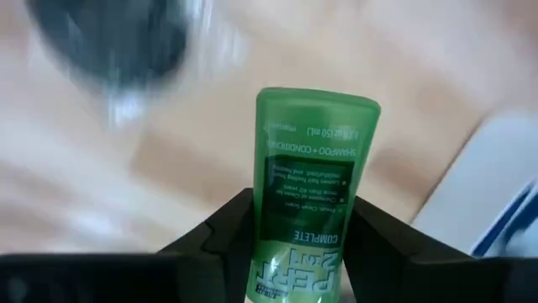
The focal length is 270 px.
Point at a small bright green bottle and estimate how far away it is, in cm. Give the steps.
Location: (315, 168)
Edges: (253, 194), (354, 199)
Size in pixels = √((354 - 253)² + (199 - 194)²) = 101 px
Real size ≈ 2.9 cm
Depth = focal length × real size / size in pixels = 270 × 2.9 / 101 = 7.8 cm
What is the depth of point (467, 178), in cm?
21.8
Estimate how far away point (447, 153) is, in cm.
22.0
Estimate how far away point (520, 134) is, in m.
0.218
